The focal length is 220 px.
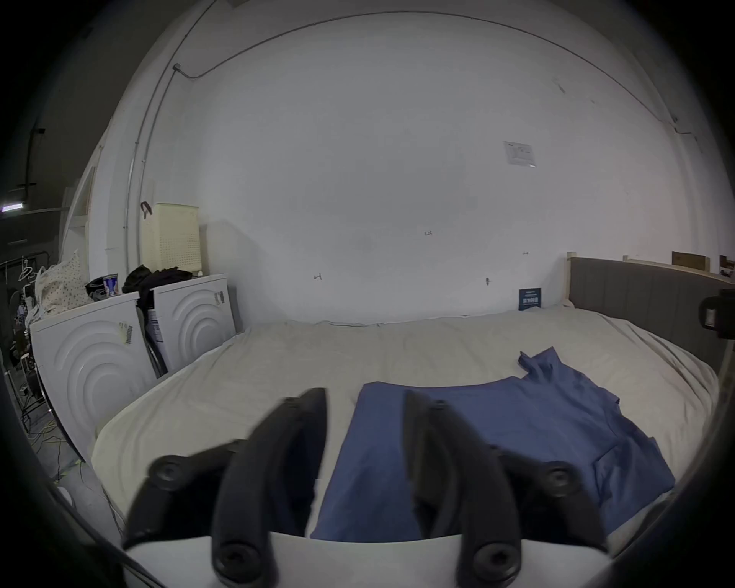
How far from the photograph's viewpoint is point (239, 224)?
49.34 inches

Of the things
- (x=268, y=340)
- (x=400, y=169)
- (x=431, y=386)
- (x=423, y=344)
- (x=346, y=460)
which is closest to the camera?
(x=346, y=460)

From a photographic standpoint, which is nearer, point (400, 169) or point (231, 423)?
point (231, 423)

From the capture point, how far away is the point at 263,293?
131.3 centimetres

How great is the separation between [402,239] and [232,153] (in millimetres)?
1371

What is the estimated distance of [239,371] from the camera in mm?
640

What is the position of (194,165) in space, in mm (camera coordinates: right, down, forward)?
(-1425, -1067, 1203)

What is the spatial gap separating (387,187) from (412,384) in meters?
1.003

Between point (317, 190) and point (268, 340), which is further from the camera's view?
point (317, 190)

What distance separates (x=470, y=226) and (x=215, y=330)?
1575 millimetres

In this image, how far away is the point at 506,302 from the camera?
1.132 meters

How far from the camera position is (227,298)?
120.1 cm

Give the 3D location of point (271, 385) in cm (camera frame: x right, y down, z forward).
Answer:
(-28.2, 26.6, 56.8)

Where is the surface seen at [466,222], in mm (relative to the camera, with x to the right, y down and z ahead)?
(545, -403, 1092)

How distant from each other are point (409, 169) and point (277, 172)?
0.807 metres

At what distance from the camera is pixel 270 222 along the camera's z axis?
122.5cm

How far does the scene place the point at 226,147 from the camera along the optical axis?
114.9 cm

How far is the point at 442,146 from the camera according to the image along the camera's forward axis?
102.0 cm

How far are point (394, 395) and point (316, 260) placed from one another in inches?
36.77

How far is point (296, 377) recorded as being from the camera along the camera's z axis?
0.613 metres

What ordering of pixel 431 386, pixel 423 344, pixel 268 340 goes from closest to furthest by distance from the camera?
pixel 431 386 → pixel 423 344 → pixel 268 340

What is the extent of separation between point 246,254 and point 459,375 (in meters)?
1.375

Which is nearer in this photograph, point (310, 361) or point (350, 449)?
point (350, 449)
